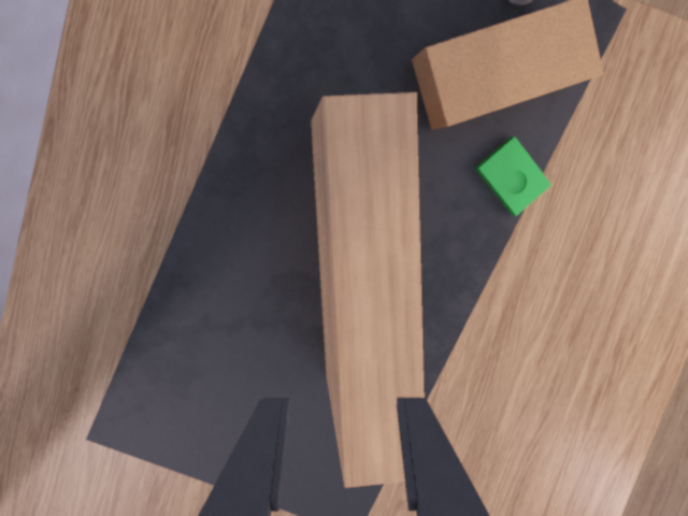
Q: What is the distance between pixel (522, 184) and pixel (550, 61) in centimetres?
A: Approximately 12 centimeters
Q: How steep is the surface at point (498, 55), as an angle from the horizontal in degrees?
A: Approximately 0 degrees
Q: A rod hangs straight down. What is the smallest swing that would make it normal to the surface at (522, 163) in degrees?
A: Approximately 1 degree
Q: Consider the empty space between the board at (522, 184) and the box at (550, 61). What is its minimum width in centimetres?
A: Approximately 3 centimeters
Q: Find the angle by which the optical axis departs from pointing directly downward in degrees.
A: Approximately 12 degrees
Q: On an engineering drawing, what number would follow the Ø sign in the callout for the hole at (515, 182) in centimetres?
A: Approximately 2 centimeters
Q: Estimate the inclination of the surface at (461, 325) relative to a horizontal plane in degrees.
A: Approximately 1 degree
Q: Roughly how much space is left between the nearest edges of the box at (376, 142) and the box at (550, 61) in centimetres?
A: Approximately 5 centimeters
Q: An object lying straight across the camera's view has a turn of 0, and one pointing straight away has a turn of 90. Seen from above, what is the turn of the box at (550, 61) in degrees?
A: Approximately 18 degrees
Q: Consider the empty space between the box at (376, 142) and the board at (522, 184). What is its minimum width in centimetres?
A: Approximately 10 centimeters
